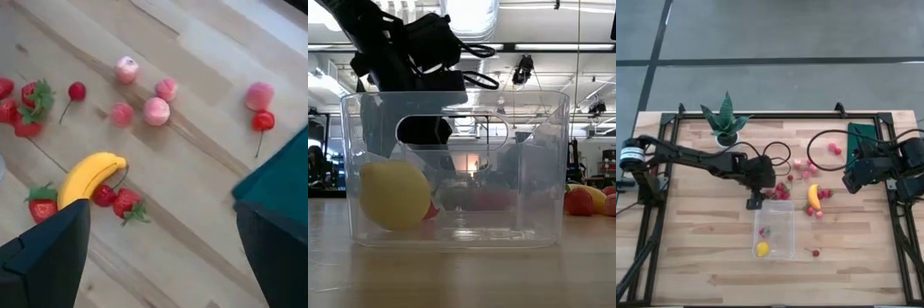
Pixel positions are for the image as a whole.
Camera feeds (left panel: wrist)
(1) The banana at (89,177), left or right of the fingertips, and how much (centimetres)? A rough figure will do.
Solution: left by 7cm
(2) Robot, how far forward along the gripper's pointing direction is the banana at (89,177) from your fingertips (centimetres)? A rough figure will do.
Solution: 20cm
